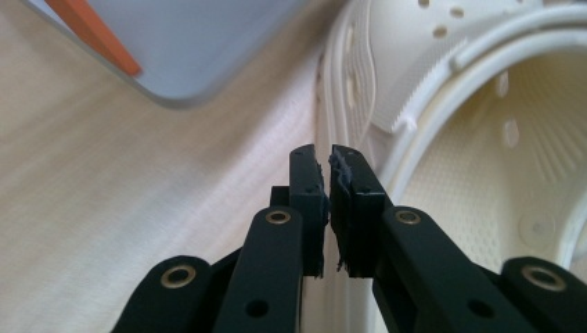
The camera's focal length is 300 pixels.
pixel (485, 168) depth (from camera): 18.2 centimeters.
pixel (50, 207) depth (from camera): 14.2 centimeters.
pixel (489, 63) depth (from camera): 10.0 centimeters.
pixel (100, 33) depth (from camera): 14.4 centimeters.
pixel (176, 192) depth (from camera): 15.4 centimeters.
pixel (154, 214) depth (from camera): 14.9 centimeters.
